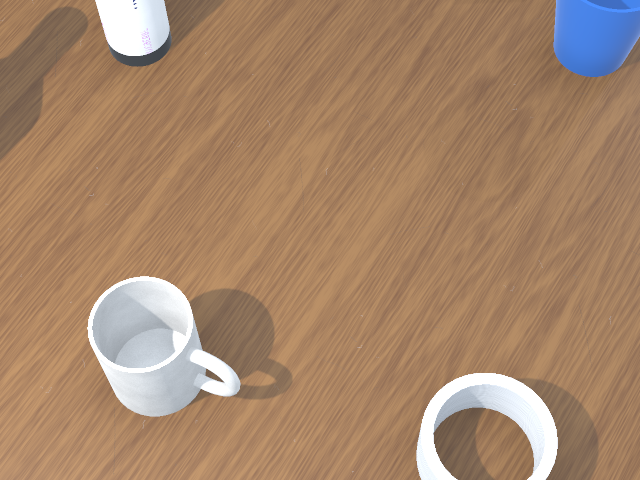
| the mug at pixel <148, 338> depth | 846 mm |
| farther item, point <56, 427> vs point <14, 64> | point <14, 64> |
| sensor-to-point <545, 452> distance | 755 mm |
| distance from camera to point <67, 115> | 949 mm |
